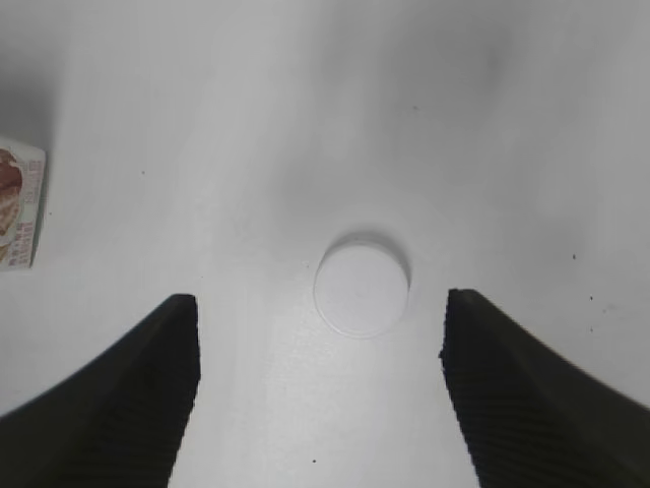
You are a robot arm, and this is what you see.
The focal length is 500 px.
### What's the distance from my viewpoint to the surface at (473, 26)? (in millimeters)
Estimated at 192 millimeters.

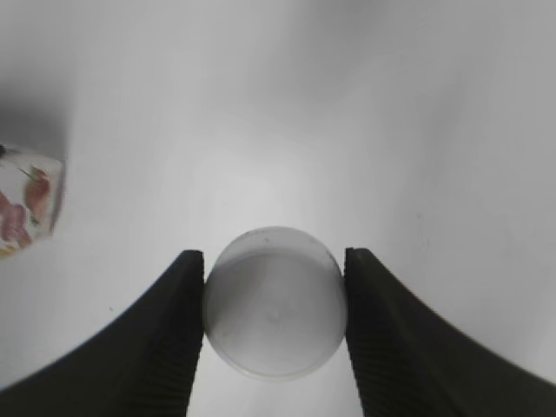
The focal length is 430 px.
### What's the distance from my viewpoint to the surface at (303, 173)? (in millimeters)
Estimated at 259 millimeters.

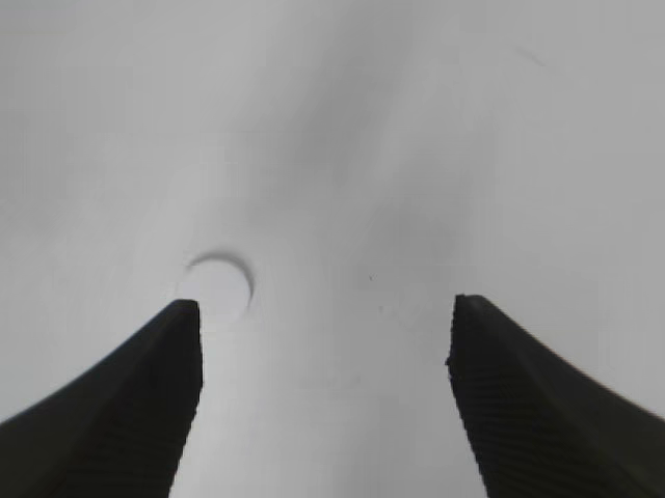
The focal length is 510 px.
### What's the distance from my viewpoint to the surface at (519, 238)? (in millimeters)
Estimated at 295 millimeters.

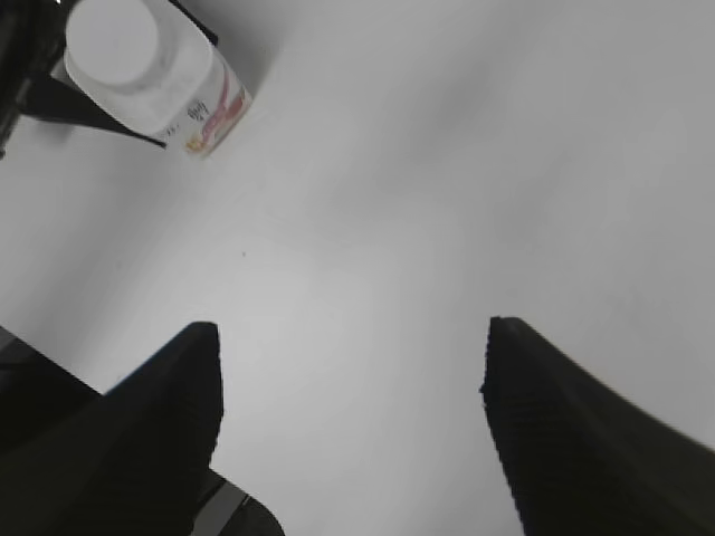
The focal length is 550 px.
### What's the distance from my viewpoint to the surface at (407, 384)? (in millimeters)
Estimated at 365 millimeters.

